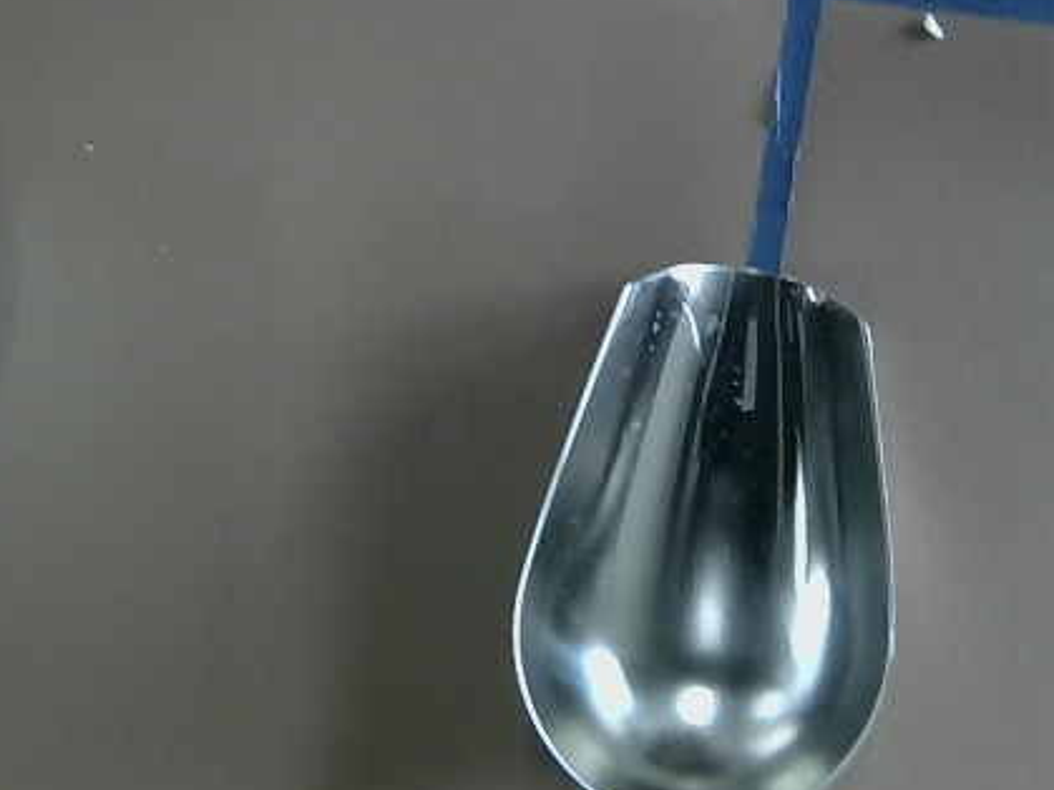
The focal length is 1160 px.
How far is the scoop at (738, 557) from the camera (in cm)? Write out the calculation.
Actual size ≈ 9.7 cm
Edge pixels: (545, 504), (894, 601)
Size in pixels = √((894 - 545)² + (601 - 504)²) = 362 px
Depth = focal length · actual size / size in pixels = 1160 · 9.7 / 362 = 31.1 cm
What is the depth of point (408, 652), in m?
0.344
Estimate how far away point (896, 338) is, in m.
0.338
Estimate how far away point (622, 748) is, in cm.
30.2
